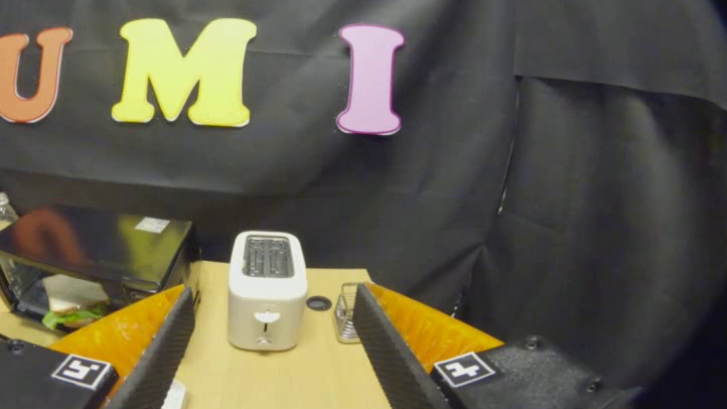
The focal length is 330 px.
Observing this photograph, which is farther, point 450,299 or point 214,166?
point 450,299

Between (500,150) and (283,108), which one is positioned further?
(500,150)

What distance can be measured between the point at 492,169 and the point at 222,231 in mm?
774

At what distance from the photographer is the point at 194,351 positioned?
43.7 cm

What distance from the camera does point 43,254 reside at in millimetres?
284

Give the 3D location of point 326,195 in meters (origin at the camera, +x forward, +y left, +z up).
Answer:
(0.813, 0.092, 0.024)

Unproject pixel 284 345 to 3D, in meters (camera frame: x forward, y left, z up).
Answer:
(0.490, 0.112, -0.271)

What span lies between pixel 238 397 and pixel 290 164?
58.2cm

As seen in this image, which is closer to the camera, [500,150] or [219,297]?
[219,297]

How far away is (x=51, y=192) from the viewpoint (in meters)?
0.59

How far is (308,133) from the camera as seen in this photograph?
29.19 inches

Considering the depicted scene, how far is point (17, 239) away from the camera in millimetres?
278

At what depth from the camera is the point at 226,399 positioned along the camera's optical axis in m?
0.36

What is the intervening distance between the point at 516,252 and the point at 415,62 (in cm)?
63.2

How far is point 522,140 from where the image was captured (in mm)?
835

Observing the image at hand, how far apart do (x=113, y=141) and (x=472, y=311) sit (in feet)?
3.94

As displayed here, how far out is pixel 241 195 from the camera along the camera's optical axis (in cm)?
75.1

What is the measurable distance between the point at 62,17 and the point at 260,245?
0.85 m

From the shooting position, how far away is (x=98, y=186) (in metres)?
0.63

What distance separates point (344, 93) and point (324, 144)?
148mm

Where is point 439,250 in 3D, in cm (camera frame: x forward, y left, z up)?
(96.9, -23.8, -15.9)
